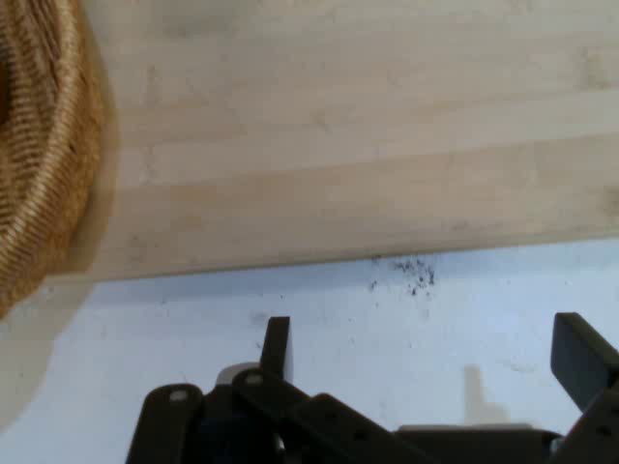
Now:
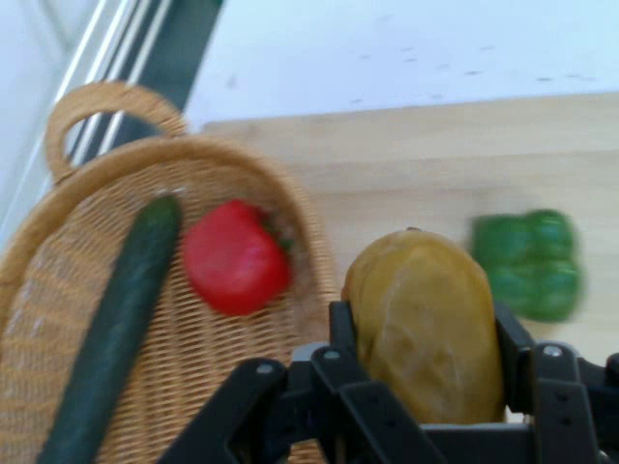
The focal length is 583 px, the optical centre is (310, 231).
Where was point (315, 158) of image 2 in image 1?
out of view
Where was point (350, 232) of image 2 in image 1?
out of view
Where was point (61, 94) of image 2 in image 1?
out of view
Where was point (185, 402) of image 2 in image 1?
out of view
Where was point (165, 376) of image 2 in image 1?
out of view
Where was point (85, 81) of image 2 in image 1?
out of view
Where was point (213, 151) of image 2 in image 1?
out of view
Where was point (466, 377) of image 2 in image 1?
out of view
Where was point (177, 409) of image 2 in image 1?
out of view
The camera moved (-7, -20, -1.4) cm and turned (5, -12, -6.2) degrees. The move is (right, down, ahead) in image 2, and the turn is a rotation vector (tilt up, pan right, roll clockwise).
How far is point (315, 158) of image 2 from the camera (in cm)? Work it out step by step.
In image 1: out of view, so can't triangulate
Estimated depth: about 47.2 cm
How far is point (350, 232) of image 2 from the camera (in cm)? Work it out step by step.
In image 1: out of view, so can't triangulate
Estimated depth: about 43.8 cm
